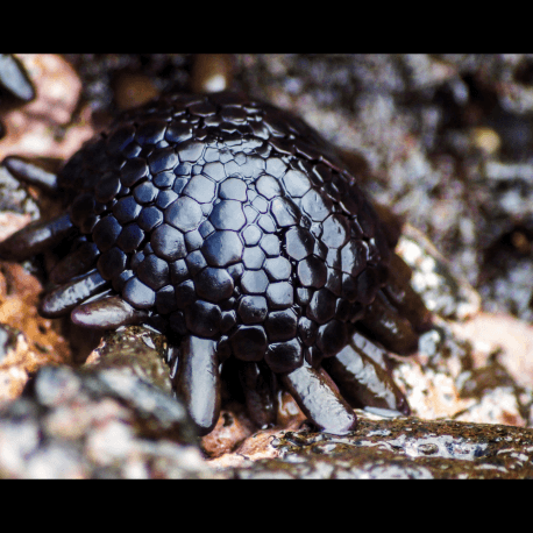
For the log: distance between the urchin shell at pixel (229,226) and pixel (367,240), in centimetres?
About 2.3 cm.

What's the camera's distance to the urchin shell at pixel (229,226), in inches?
Looks like 3.9 in.

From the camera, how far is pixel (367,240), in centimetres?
Approximately 10.9 cm.

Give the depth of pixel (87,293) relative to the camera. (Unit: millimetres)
About 102 mm from the camera.

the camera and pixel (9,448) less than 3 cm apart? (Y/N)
N.

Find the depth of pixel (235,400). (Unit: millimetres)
I'd say 108 mm.

